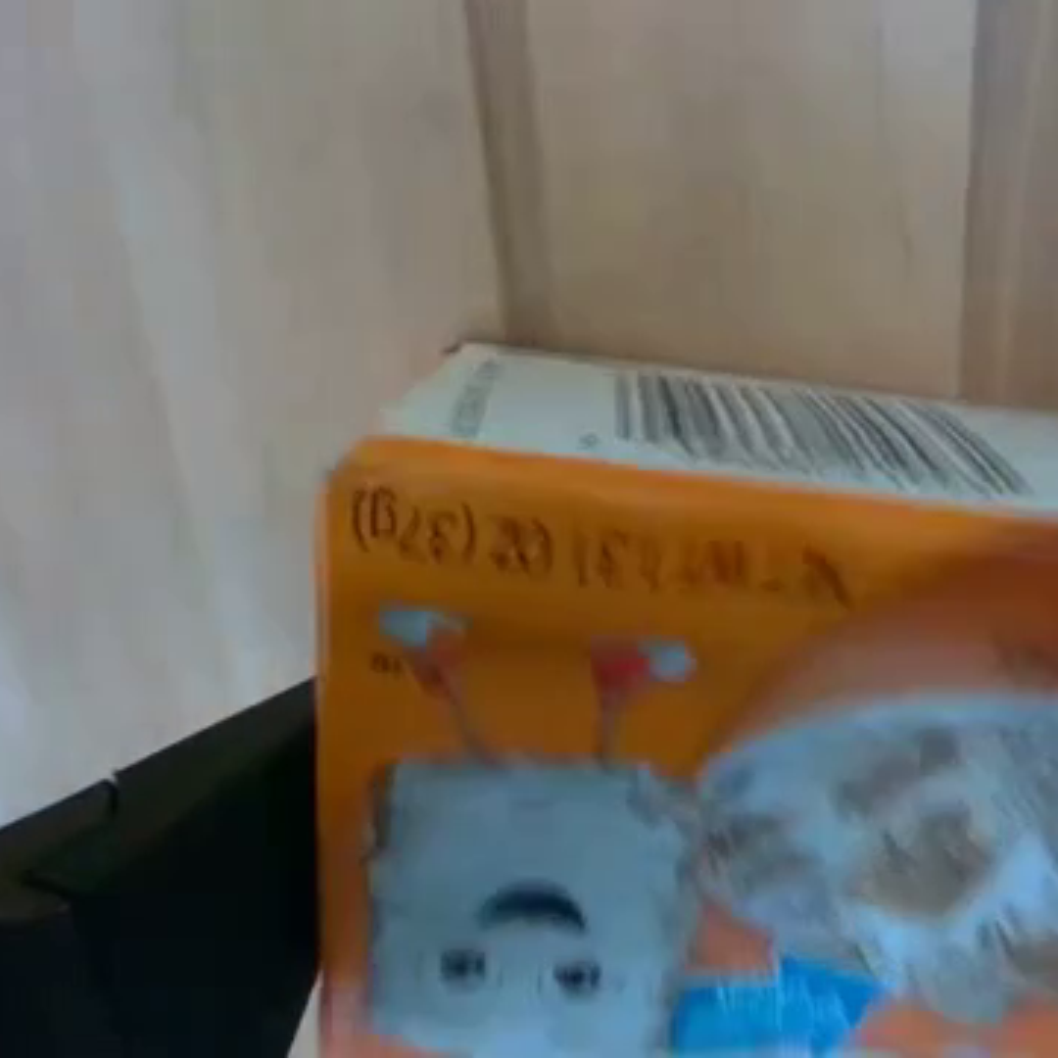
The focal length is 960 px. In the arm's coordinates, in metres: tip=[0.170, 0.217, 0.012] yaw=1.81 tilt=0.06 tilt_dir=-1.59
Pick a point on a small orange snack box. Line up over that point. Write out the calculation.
Small orange snack box: at (797, 656)
Where the gripper would land: (734, 703)
Gap right in the picture ~ 0.004 m
Gap up in the picture ~ 0.023 m
Picture right, in the arm's axes = (cos(yaw), sin(yaw)) = (cos(1.81), sin(1.81)) = (-0.237, 0.972)
Picture up, in the arm's axes = (-sin(yaw), cos(yaw)) = (-0.972, -0.237)
Move = gap right * picture right + gap up * picture up = 0.004 * (-0.237, 0.972) + 0.023 * (-0.972, -0.237) = (-0.023, -0.002) m
New position = tip + move = (0.170, 0.217) + (-0.023, -0.002) = (0.147, 0.215) m
Distance to move = sqrt((-0.023)**2 + (-0.002)**2) = 0.023 m
Lined up before the move (within 0.02 m)? 0.023 >= 0.02, so no
